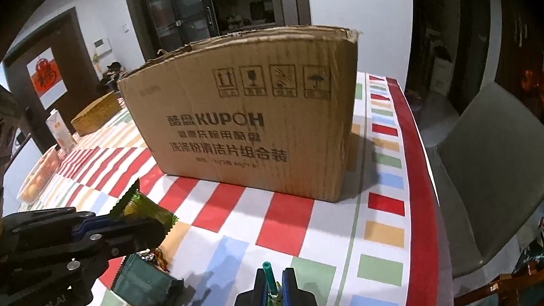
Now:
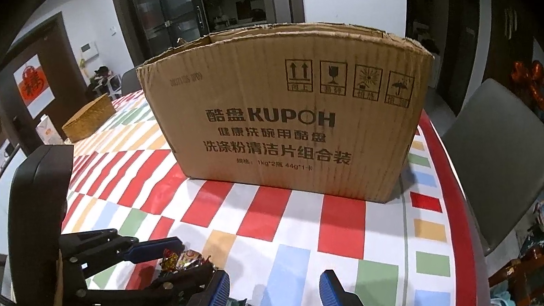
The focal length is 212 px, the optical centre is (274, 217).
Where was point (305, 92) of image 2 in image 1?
[233, 96]
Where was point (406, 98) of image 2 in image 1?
[326, 90]
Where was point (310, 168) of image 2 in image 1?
[254, 166]
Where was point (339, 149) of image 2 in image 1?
[274, 147]
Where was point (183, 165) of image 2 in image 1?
[159, 162]
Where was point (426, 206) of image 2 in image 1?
[385, 208]
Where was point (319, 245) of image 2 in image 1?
[258, 239]
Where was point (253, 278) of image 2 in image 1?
[196, 262]
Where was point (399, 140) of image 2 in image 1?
[330, 134]
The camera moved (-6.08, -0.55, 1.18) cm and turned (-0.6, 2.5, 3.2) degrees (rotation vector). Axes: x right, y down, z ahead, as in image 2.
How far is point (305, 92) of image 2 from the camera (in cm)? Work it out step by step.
Same point in image 1: (233, 96)
Lens distortion: too large to triangulate
Depth by eye ≈ 12.0 cm
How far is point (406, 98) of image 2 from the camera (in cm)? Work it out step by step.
Same point in image 1: (326, 90)
Lens distortion: too large to triangulate
Depth by eye ≈ 9.9 cm
